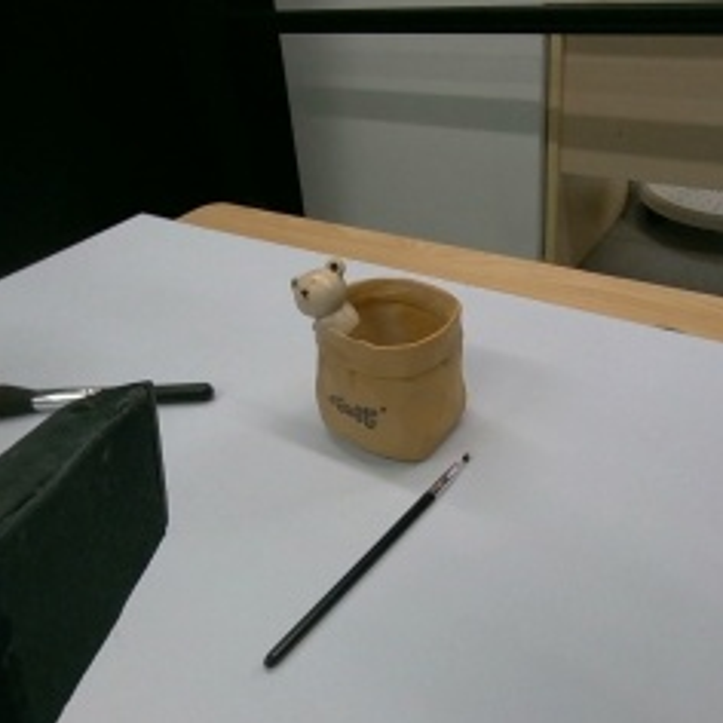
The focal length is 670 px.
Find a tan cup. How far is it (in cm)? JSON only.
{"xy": [390, 387], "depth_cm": 33.2}
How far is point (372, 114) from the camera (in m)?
1.661
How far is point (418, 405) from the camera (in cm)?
34.0
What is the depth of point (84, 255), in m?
0.643
